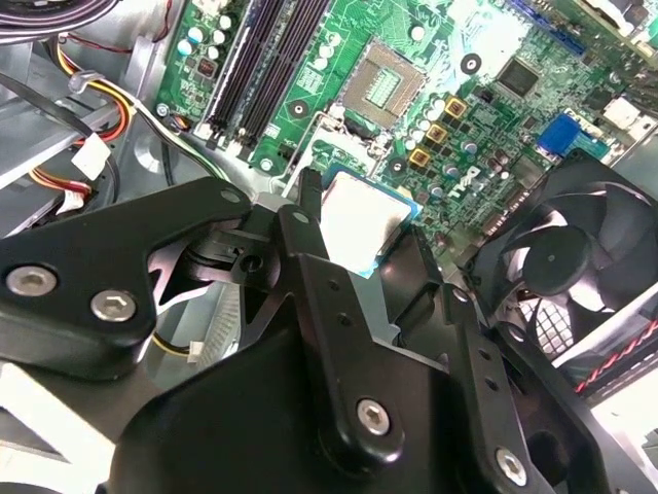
Question: Say how far the chip near x=363, y=218 is from the black fan near x=576, y=257. I need it in cm. A rough figure will do.
Answer: 11 centimetres

Question: Is the chip near x=363, y=218 in front of point x=364, y=64, as seen from the camera? Return a boolean.
Answer: true

Question: how far away is point x=361, y=138 from the camera in this shot
I need it in cm. A rough figure will do.
Answer: 26 centimetres

Question: What's the z-distance of the black fan near x=576, y=257 from the camera? I need it in cm. A rough figure will do.
Answer: 18 centimetres

Question: Range to point x=636, y=87? I need it in cm. A rough figure will do.
Answer: 22 centimetres

Question: What distance separates point x=317, y=150 from the camera? I need it in cm. A rough figure will do.
Answer: 27 centimetres

Question: Which is farther out, point x=22, y=160 or point x=439, y=139?
Answer: point x=439, y=139

Question: What is the true 3D distance from point x=22, y=160 to point x=439, y=139? I need it in cm. A rough figure will do.
Answer: 22 centimetres

